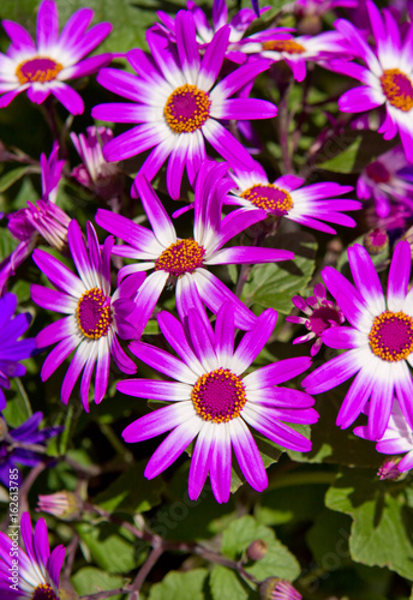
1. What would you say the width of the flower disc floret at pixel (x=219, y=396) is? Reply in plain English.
The physical width of the flower disc floret at pixel (x=219, y=396) comes out to 13 millimeters.
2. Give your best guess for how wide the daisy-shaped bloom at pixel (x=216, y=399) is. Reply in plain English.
The daisy-shaped bloom at pixel (x=216, y=399) measures 48 millimeters across.
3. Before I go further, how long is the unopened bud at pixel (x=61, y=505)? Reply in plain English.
Tip to tip, the unopened bud at pixel (x=61, y=505) measures about 12 millimeters.
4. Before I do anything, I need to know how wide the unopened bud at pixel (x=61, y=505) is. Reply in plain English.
The estimated width of the unopened bud at pixel (x=61, y=505) is 8 millimeters.
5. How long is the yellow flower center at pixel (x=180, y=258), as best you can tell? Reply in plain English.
The maximum extent of the yellow flower center at pixel (x=180, y=258) is roughly 13 millimeters.
